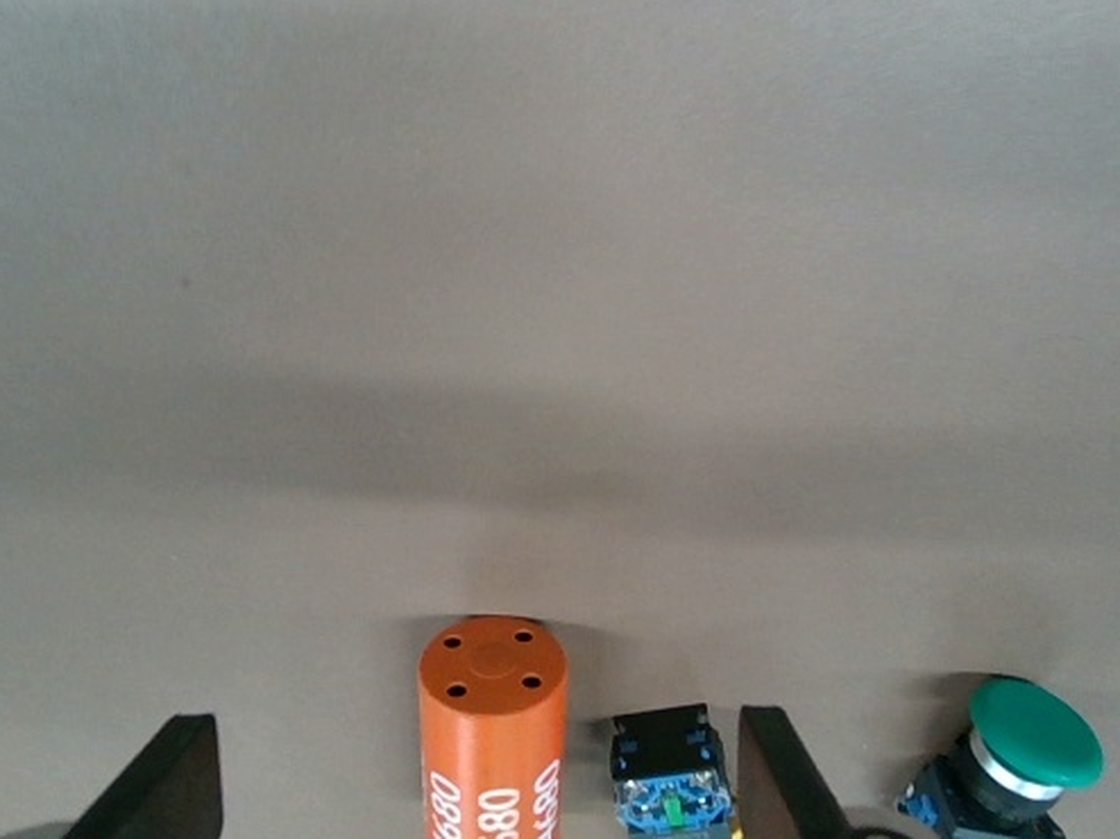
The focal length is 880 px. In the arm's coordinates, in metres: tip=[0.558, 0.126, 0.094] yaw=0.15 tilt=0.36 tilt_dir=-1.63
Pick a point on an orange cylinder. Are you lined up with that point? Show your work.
Orange cylinder: at (495, 672)
Spot straight below the gripper: (529, 458)
Offset right in the picture ≈ -0.010 m
Offset up in the picture ≈ -0.061 m
Picture right, in the arm's axes = (cos(yaw), sin(yaw)) = (cos(0.15), sin(0.15)) = (0.989, 0.149)
Picture up, in the arm's axes = (-sin(yaw), cos(yaw)) = (-0.149, 0.989)
Move = offset right × picture right + offset up × picture up = -0.010 × (0.989, 0.149) + (-0.061) × (-0.149, 0.989) = (-0.001, -0.062) m
Goal = tip + move = (0.558, 0.126) + (-0.001, -0.062) = (0.557, 0.064) m
Distance to move = √((-0.001)² + (-0.062)²) = 0.062 m
Lined up (within 0.02 m)? 0.062 ≥ 0.02, so no
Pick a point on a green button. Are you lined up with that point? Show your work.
Green button: at (1039, 738)
Spot straight below the gripper: (529, 458)
Offset right in the picture ≈ 0.153 m
Offset up in the picture ≈ -0.082 m
Picture right, in the arm's axes = (cos(yaw), sin(yaw)) = (cos(0.15), sin(0.15)) = (0.989, 0.149)
Picture up, in the arm's axes = (-sin(yaw), cos(yaw)) = (-0.149, 0.989)
Move = offset right × picture right + offset up × picture up = 0.153 × (0.989, 0.149) + (-0.082) × (-0.149, 0.989) = (0.164, -0.058) m
Goal = tip + move = (0.558, 0.126) + (0.164, -0.058) = (0.722, 0.068) m
Distance to move = √(0.164² + (-0.058)²) = 0.174 m
Lined up (within 0.02 m)? 0.174 ≥ 0.02, so no
